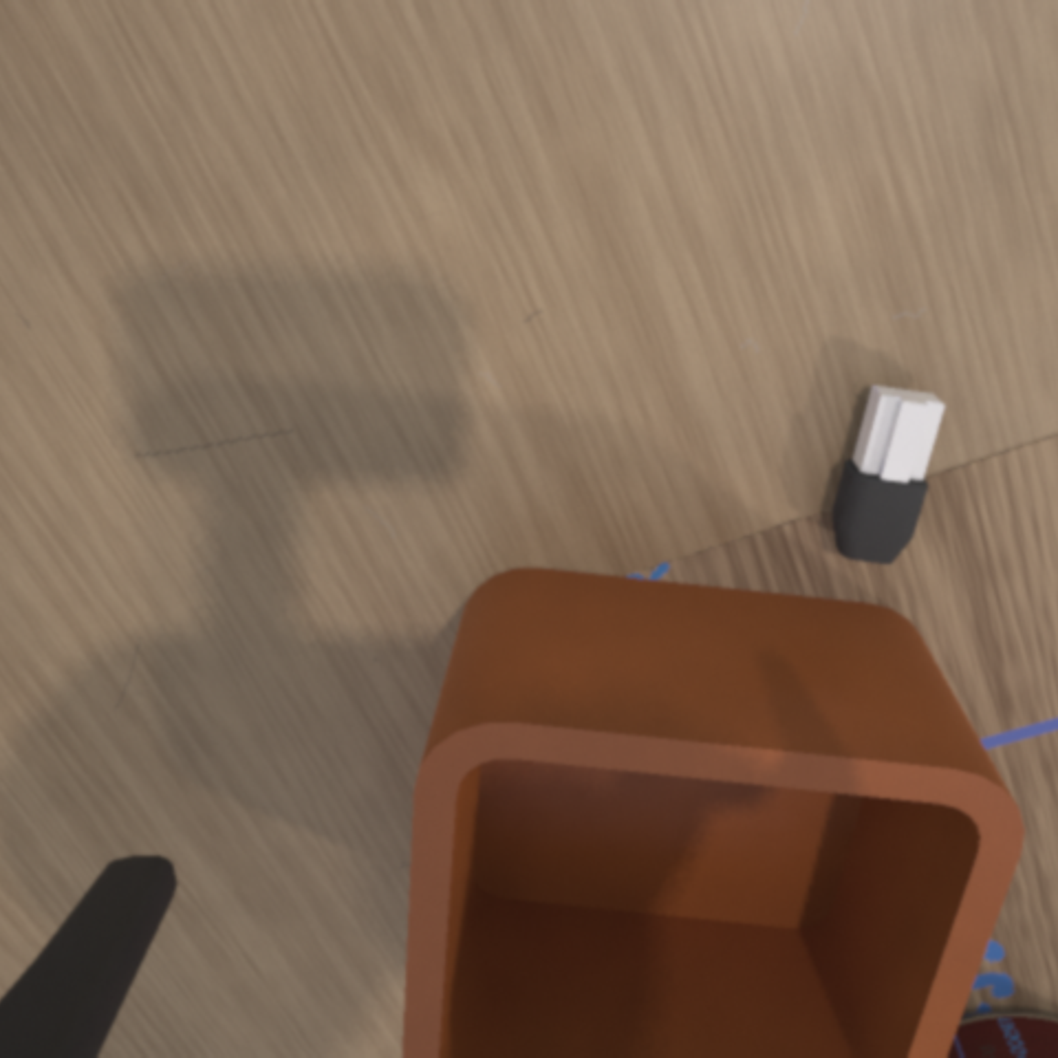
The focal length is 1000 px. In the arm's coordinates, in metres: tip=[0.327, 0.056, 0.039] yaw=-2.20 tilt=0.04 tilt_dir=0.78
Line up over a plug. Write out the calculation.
Plug: pixel (887, 474)
Where the gripper would land: (624, 450)
Offset right in the image ≈ 0.047 m
Offset up in the image ≈ 0.001 m
Image right, in the arm's axes = (cos(yaw), sin(yaw)) = (cos(-2.20), sin(-2.20)) = (-0.589, -0.808)
Image up, in the arm's axes = (-sin(yaw), cos(yaw)) = (0.808, -0.589)
Move = offset right · image right + offset up · image up = 0.047 · (-0.589, -0.808) + 0.001 · (0.808, -0.589) = (-0.027, -0.039) m
New position = tip + move = (0.327, 0.056) + (-0.027, -0.039) = (0.300, 0.017) m
Distance to move = √((-0.027)² + (-0.039)²) = 0.047 m
Already lined up (within 0.02 m)? 0.047 ≥ 0.02, so no
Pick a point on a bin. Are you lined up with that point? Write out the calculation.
Bin: pixel (697, 867)
Where the gripper would land: (624, 450)
Offset right in the image ≈ 0.021 m
Offset up in the image ≈ -0.100 m
Image right, in the arm's axes = (cos(yaw), sin(yaw)) = (cos(-2.20), sin(-2.20)) = (-0.589, -0.808)
Image up, in the arm's axes = (-sin(yaw), cos(yaw)) = (0.808, -0.589)
Move = offset right · image right + offset up · image up = 0.021 · (-0.589, -0.808) + (-0.100) · (0.808, -0.589) = (-0.093, 0.042) m
New position = tip + move = (0.327, 0.056) + (-0.093, 0.042) = (0.234, 0.098) m
Distance to move = √((-0.093)² + 0.042²) = 0.102 m
Lined up (within 0.02 m)? 0.102 ≥ 0.02, so no
